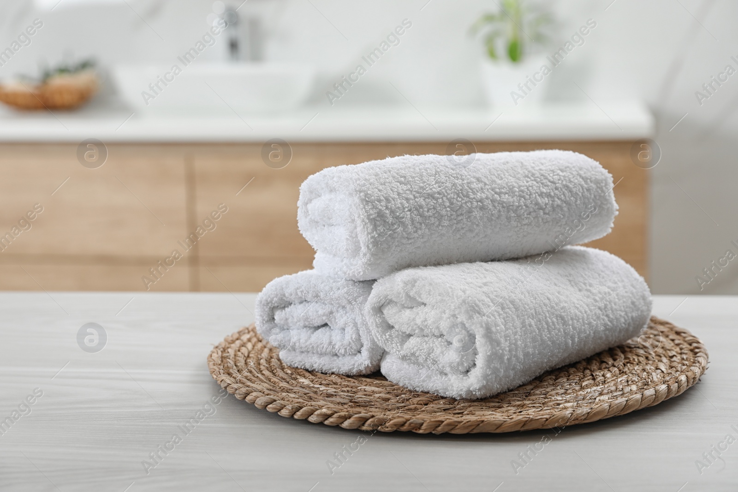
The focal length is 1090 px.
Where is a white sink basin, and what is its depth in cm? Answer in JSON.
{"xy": [215, 86], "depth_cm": 193.3}
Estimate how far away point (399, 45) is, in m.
2.07
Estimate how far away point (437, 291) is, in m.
0.93
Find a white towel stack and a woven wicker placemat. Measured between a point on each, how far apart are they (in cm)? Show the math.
White towel stack: pixel (443, 280), depth ≈ 93.2 cm
Woven wicker placemat: pixel (436, 413), depth ≈ 90.2 cm
Gap in the image plane ≈ 10.9 cm
Depth gap = 93.2 - 90.2 = 3.0 cm
Total distance = √(gap in the image plane² + depth gap²) = √(10.9² + 3.0²) = 11.3 cm
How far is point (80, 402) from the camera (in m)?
0.93
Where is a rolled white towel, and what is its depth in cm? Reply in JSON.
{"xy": [452, 210], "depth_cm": 95.8}
